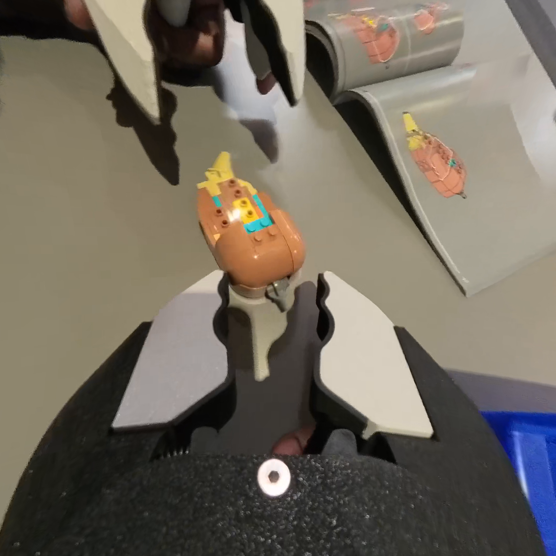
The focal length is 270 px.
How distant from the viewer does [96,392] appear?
6.7 cm

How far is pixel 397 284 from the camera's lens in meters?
0.176

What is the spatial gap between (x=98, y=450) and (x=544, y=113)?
403 mm

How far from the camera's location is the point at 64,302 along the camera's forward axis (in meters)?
0.144

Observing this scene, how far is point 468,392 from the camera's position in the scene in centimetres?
15.5

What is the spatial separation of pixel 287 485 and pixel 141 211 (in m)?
0.172

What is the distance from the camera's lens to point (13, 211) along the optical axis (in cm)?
15.9

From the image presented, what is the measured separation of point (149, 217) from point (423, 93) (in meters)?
0.219

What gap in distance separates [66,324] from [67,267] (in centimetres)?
3.4

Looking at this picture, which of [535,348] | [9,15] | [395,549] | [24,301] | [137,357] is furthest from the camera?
[9,15]

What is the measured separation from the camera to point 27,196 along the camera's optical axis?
164 millimetres

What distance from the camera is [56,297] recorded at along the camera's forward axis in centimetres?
14.5

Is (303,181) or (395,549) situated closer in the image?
(395,549)

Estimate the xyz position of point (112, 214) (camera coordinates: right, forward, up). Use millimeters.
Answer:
(-103, 167, 39)

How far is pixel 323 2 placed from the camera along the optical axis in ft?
0.878

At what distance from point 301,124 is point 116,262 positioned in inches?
6.70

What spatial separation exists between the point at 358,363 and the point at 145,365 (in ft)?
0.202

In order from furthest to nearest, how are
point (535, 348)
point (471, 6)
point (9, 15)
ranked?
point (471, 6) → point (9, 15) → point (535, 348)

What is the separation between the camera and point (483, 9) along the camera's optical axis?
0.315 metres

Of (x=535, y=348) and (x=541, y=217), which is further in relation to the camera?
(x=541, y=217)

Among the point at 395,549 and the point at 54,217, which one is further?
the point at 54,217

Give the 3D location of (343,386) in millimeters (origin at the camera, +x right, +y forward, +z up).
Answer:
(18, 71, -29)

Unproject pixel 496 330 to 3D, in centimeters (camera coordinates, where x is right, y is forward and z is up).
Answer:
(14.1, 17.3, -3.4)
